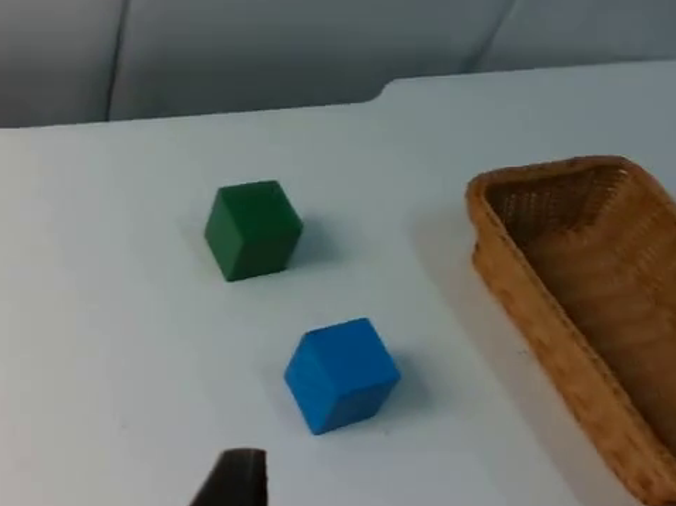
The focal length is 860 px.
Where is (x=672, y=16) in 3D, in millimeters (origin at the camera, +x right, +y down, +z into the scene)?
(385, -273, 1027)

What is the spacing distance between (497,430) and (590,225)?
260 mm

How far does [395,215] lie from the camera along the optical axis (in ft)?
2.41

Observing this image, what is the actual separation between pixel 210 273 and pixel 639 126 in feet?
1.78

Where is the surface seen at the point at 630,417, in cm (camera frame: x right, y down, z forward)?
(19.0, 10.8, 57.5)

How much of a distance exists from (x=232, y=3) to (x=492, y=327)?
0.36 meters

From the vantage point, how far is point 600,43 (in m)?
1.01

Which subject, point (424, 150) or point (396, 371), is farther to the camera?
point (424, 150)

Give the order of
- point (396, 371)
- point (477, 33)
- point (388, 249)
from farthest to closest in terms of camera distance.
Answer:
point (477, 33) > point (388, 249) > point (396, 371)

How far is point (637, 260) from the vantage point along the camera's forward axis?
771 mm

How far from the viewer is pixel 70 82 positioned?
75.4 centimetres

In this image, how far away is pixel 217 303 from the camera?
0.62 m

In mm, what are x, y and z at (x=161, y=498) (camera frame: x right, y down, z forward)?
(-103, 144, 506)

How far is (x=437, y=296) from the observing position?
686 millimetres

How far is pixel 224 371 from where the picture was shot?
0.58 meters

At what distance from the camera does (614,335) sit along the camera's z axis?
0.71m

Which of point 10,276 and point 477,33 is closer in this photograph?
point 10,276

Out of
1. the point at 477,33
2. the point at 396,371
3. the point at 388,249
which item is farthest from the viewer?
the point at 477,33

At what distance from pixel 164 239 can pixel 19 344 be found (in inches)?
5.43

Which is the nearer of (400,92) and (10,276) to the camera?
(10,276)

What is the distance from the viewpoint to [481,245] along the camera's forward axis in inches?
27.14

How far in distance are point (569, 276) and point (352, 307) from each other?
0.21 metres

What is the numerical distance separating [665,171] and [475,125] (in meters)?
0.20
